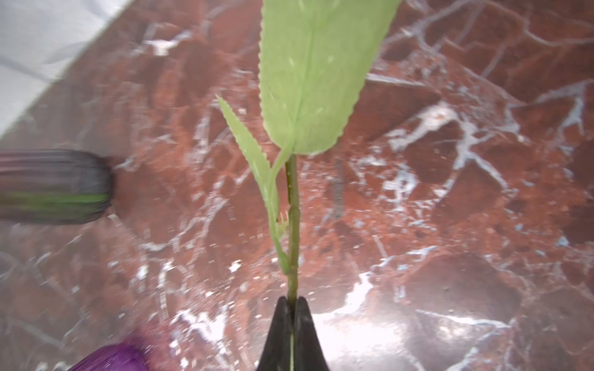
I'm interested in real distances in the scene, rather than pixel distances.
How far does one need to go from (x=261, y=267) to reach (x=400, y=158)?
17.0cm

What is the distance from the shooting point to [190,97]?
10.56 inches

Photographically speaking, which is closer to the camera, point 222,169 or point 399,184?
point 399,184

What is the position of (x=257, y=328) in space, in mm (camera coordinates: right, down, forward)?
(-34, 143, 226)

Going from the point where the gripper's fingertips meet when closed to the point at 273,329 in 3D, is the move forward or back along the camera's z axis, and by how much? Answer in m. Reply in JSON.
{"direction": "back", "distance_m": 0.021}

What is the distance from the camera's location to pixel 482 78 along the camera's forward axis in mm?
159

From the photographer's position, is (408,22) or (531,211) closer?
(531,211)

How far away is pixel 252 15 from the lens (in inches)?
9.32

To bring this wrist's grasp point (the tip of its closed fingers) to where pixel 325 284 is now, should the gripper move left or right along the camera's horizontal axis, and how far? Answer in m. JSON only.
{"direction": "right", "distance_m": 0.036}

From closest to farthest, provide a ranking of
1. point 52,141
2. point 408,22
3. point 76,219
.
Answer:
point 408,22 < point 76,219 < point 52,141

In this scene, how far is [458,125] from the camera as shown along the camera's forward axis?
16.4 centimetres

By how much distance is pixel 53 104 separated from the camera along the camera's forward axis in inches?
15.54

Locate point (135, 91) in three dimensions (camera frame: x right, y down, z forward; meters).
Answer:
(-0.228, -0.133, 0.309)

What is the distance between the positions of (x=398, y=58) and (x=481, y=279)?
0.179 m

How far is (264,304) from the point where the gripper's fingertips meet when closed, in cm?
14.8

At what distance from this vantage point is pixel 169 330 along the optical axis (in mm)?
273

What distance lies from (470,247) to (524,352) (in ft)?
0.238

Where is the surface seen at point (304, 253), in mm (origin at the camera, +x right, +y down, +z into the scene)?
(16, 61, 207)

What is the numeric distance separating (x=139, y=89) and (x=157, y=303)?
0.285m

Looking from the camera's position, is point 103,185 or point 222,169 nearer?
point 222,169

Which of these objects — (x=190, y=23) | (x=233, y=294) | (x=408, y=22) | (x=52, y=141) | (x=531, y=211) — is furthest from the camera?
(x=52, y=141)

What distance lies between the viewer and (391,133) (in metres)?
0.182

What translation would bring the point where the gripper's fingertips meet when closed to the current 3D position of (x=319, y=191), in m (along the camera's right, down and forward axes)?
(0.030, -0.047, 0.110)

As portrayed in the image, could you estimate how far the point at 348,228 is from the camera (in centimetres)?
19.3

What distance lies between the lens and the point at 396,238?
0.586 ft

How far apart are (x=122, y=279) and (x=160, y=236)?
103 millimetres

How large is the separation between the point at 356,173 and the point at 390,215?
4.5 centimetres
